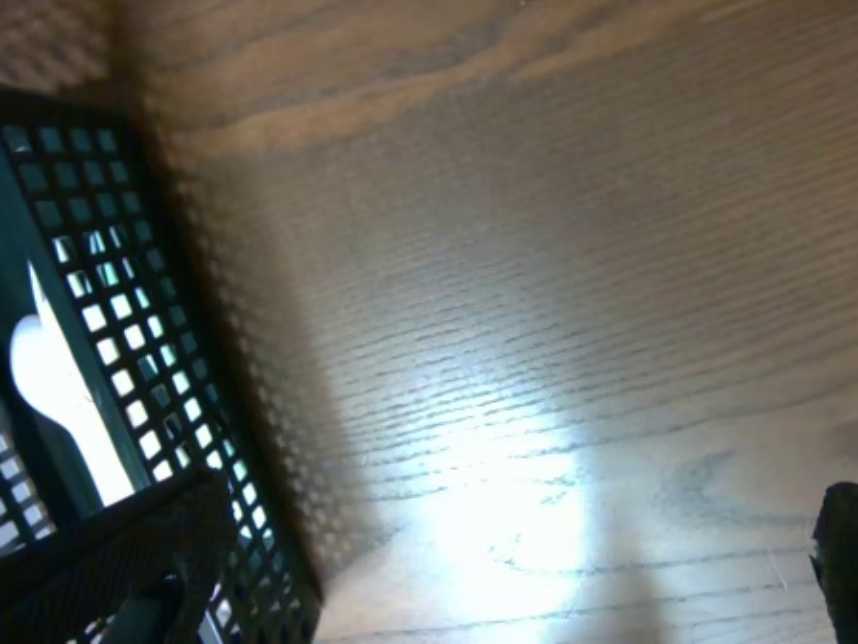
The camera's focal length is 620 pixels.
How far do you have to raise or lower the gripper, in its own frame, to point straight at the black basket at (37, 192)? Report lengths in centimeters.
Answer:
Looks like 2.0 cm up.
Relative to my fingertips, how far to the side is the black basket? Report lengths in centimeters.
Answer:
I'd say 15.3 cm to the left.
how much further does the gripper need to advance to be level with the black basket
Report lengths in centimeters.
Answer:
Close to 11.7 cm.
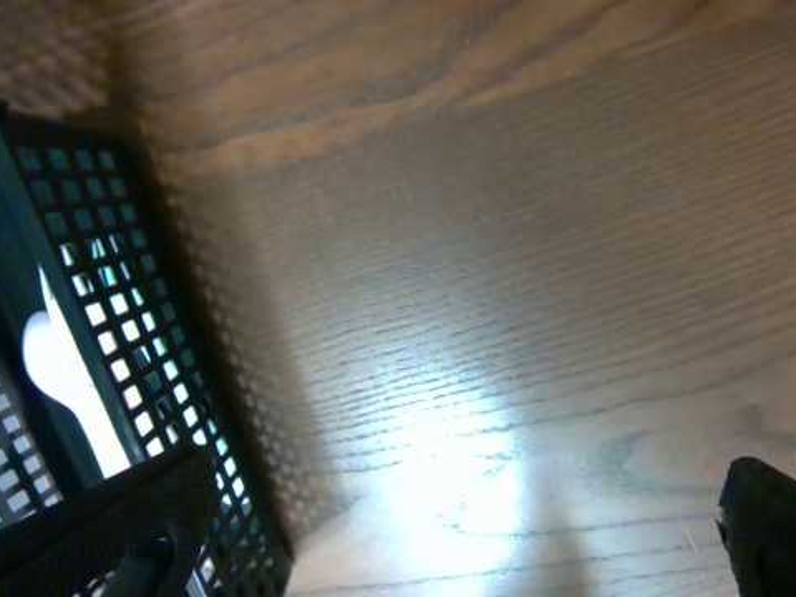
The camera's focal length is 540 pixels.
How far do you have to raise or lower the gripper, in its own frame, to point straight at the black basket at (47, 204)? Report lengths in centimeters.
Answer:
Looks like 2.1 cm up.
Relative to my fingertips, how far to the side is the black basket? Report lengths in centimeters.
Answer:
I'd say 15.3 cm to the left.
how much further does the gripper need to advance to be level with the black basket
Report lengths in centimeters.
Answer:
Close to 11.7 cm.
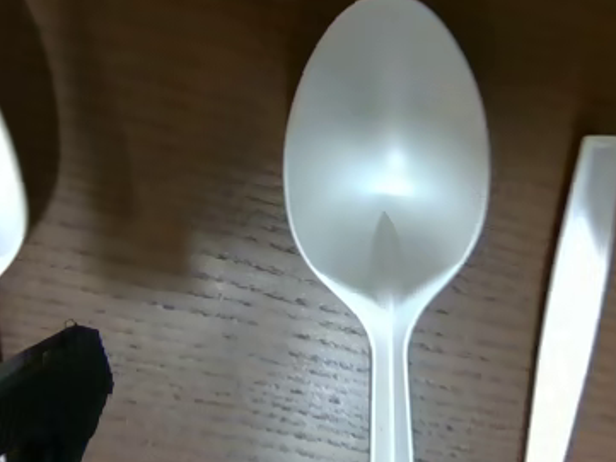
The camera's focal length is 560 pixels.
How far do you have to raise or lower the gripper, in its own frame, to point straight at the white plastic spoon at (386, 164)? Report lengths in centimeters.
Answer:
Looks like 2.6 cm up.
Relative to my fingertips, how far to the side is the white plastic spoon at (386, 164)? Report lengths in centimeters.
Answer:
I'd say 0.6 cm to the right.
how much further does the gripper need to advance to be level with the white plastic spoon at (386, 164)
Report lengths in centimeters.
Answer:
Close to 2.2 cm.
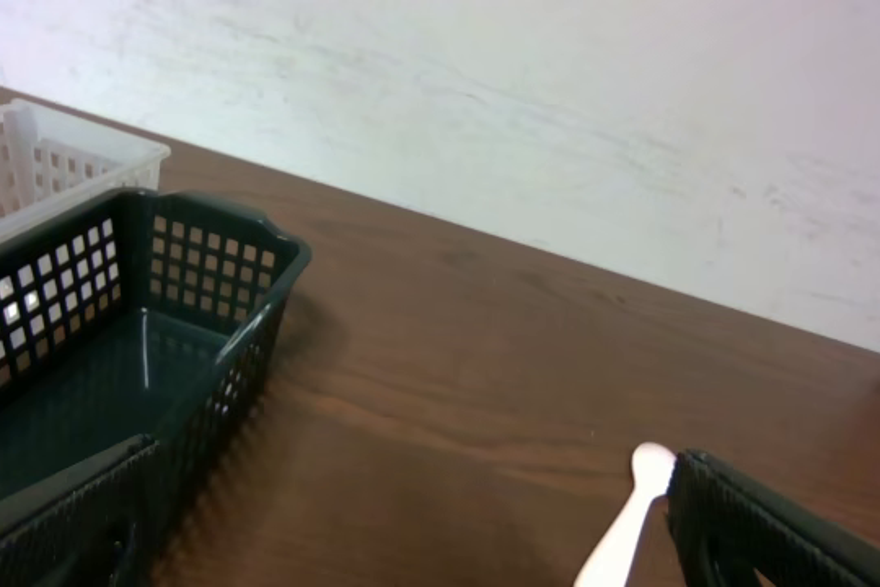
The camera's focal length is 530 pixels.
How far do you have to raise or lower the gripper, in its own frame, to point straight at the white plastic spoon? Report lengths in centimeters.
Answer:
Looks like 19.0 cm down.
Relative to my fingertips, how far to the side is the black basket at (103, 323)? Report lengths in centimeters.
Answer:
I'd say 19.5 cm to the left.
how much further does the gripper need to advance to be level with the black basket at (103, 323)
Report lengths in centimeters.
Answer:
Close to 21.5 cm.
